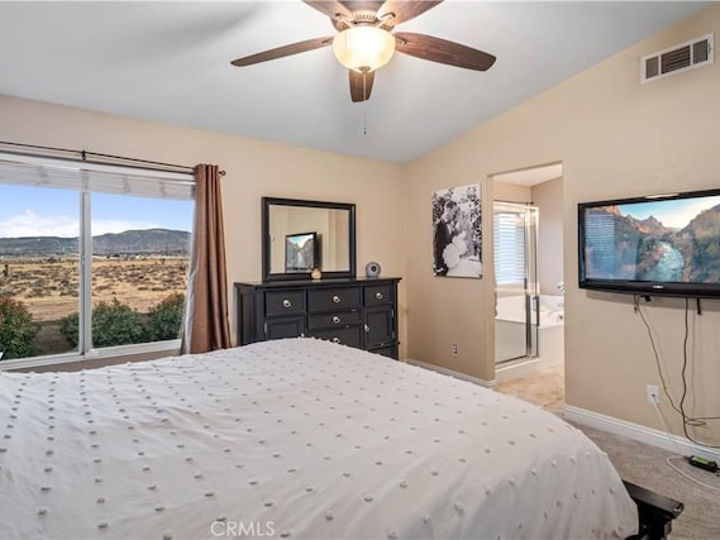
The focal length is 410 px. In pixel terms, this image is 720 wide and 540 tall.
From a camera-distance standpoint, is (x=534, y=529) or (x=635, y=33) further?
(x=635, y=33)

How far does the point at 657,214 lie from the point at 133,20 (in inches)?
132

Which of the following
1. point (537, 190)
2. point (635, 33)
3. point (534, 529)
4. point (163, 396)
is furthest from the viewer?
point (537, 190)

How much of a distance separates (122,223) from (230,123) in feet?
3.82

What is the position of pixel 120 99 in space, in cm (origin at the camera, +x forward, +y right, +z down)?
(288, -165, -118)

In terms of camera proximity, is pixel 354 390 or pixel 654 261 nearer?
pixel 354 390

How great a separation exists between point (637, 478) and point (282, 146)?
3699 millimetres

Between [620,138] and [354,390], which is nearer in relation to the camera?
[354,390]

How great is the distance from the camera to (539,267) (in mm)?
6091

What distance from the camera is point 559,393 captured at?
398cm

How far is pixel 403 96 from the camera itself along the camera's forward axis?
3.32 m

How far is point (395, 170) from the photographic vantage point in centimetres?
482

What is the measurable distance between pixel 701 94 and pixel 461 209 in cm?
204

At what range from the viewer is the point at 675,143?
271cm

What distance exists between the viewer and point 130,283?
3286mm

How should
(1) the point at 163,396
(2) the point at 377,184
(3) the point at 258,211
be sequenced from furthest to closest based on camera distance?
(2) the point at 377,184 > (3) the point at 258,211 > (1) the point at 163,396

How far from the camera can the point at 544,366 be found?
485cm

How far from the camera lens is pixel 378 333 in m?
3.99

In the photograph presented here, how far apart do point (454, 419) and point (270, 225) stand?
2.88 m

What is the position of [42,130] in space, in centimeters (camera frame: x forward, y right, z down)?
(283, -214, -94)

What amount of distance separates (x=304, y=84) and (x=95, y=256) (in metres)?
2.00

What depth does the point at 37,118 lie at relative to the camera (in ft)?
9.22

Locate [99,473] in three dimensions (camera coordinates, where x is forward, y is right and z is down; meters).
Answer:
(1.02, -0.64, 0.50)
